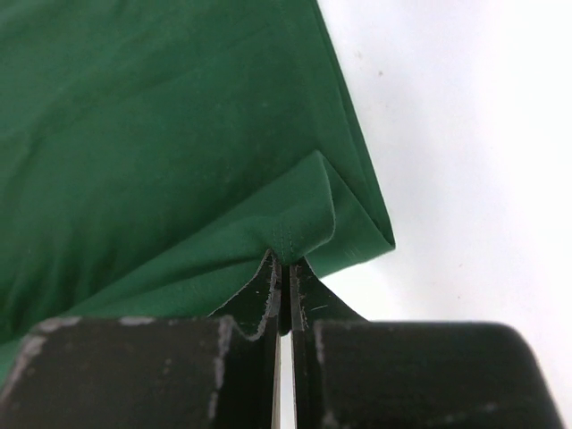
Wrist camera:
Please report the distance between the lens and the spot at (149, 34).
232 mm.
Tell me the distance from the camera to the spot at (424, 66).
203 mm.
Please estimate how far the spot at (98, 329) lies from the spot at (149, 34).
250 mm.
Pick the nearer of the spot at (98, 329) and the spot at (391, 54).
The spot at (98, 329).
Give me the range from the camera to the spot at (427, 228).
223 mm.
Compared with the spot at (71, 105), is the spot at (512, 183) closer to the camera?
Yes.
